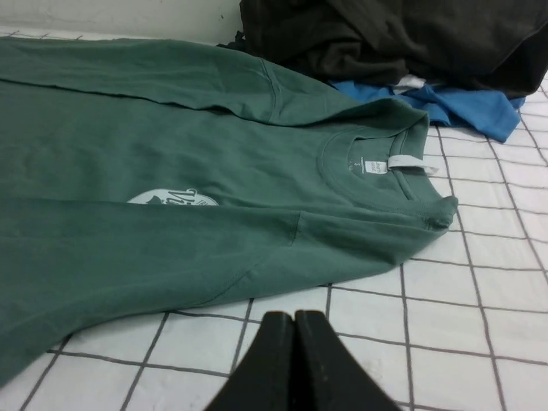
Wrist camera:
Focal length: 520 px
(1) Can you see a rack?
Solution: no
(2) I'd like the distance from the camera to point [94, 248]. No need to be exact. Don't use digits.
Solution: thirty-six centimetres
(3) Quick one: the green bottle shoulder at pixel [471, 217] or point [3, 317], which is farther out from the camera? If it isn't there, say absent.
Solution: absent
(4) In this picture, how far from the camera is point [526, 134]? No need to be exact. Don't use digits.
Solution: fifty-five centimetres
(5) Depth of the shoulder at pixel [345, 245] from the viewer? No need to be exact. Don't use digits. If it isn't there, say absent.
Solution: thirty-seven centimetres
